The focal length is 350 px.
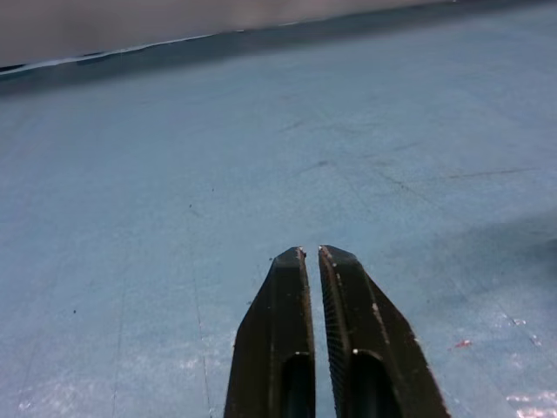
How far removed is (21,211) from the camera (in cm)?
25.4

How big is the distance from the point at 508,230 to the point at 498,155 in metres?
0.09

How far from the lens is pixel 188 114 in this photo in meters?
0.35

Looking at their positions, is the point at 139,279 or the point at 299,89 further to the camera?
the point at 299,89

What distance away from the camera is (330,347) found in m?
0.07

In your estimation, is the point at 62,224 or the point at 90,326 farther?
the point at 62,224

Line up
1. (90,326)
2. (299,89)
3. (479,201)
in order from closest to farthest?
(90,326)
(479,201)
(299,89)

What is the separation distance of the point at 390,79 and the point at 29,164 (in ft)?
1.25

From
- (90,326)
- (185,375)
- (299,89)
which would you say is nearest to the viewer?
(185,375)

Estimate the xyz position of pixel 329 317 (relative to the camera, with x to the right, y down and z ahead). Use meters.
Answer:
(0.011, 0.024, 0.077)

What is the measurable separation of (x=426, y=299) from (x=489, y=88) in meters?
0.29

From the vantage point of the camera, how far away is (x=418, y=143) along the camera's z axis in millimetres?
289

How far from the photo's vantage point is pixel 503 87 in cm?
36.0

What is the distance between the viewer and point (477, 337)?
6.22 inches

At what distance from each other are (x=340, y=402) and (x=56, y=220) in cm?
24.8

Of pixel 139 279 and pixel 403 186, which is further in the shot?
pixel 403 186

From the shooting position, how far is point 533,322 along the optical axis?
0.16 metres

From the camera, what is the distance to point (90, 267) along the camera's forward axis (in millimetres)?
206

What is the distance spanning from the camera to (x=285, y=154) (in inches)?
11.27

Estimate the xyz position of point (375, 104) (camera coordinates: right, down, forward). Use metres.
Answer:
(0.097, -0.108, 0.350)

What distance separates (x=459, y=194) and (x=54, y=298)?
0.26 meters

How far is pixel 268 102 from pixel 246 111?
30mm

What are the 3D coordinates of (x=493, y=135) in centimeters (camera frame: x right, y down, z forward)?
(18.0, -6.4, 29.0)
